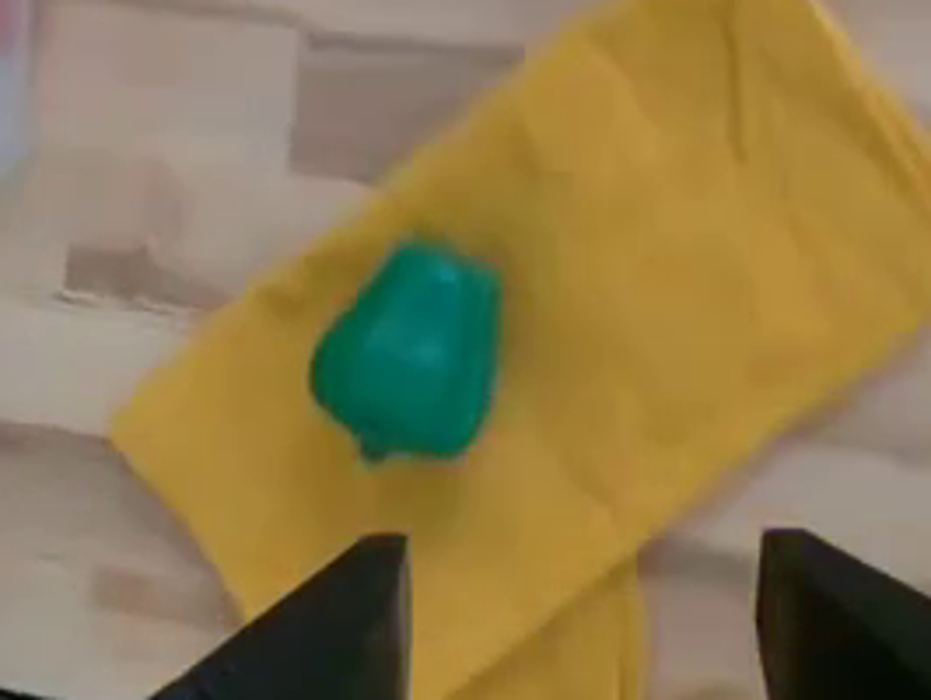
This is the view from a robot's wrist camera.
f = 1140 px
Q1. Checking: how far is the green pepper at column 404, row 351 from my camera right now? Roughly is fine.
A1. 281mm

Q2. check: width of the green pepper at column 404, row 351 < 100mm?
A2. yes

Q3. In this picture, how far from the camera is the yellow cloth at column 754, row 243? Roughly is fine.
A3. 300mm

